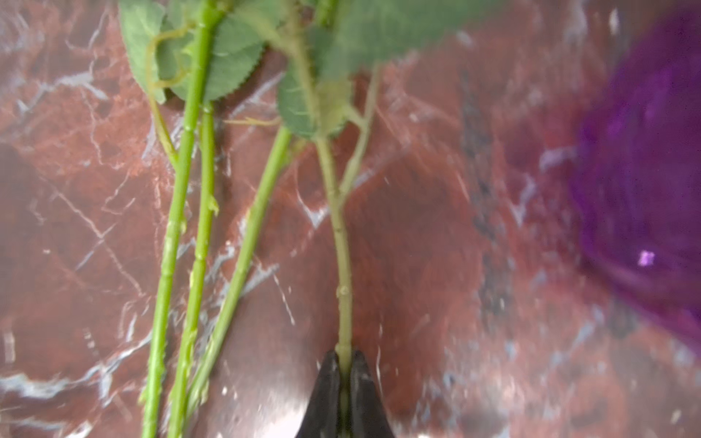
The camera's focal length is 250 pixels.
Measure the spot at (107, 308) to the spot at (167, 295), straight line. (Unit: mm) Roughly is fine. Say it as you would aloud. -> Thirty-seven millimetres
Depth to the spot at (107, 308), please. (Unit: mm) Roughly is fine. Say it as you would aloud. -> One hundred fourteen millimetres
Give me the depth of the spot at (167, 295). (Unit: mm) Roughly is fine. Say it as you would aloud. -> One hundred five millimetres
